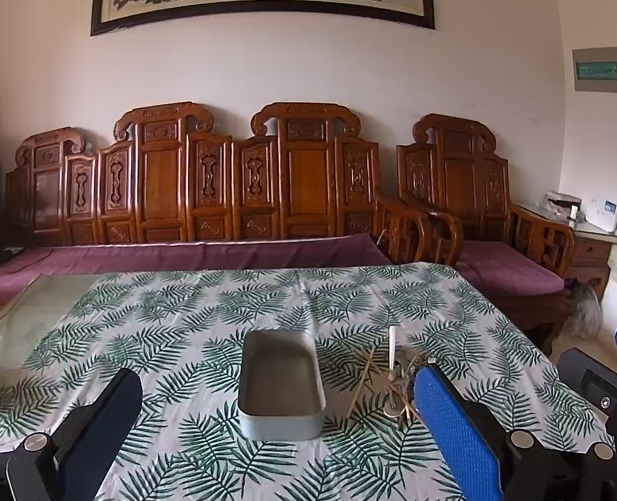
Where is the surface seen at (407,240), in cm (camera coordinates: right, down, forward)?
(37.2, -4.2, 123.6)

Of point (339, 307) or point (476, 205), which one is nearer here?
point (339, 307)

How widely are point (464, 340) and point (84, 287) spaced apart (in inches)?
38.98

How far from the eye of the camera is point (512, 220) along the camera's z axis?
1640 millimetres

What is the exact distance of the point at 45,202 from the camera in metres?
1.44

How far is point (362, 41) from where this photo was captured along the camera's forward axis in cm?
147.3

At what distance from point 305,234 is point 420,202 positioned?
59.6 centimetres

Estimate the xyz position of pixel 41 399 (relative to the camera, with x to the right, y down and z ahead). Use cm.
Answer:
(-45.9, 25.3, 41.1)

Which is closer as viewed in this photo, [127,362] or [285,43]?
[127,362]

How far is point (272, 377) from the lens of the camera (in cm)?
54.6

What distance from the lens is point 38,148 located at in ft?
4.55

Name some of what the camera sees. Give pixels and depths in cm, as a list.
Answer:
- empty grey metal tin (283, 387): 52.3 cm
- table (4, 340): 53.7 cm
- leaf-print tablecloth (225, 484): 34.2 cm
- carved wooden sofa (225, 196): 155.2 cm

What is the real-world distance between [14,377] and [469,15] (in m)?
2.42

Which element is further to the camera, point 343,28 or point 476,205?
point 476,205

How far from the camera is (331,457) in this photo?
39.5 centimetres

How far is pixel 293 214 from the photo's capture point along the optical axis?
159.5cm

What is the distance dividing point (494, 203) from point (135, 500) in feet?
6.42

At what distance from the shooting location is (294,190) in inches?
62.37
